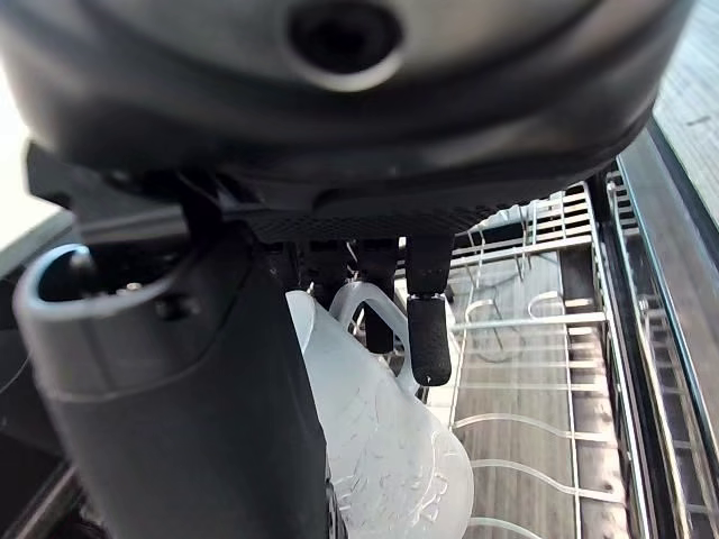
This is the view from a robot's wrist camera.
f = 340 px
Prompt: Check which of the surface at (427, 238) and the surface at (465, 208) is farther from the camera. Return JSON.
Response: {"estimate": "surface at (427, 238)"}

Prompt: Determine the distance from the surface at (288, 338) to the surface at (465, 208). Answer in mm. Return JSON.
Response: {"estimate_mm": 49}

Prompt: Of the surface at (28, 292) and the surface at (288, 338), which sits deeper in the scene? Return JSON.
Response: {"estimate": "surface at (288, 338)"}

Prompt: Could you tell me how far apart the surface at (28, 292) and the surface at (151, 198) really are? Answer in mm. Return JSON.
Response: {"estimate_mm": 22}

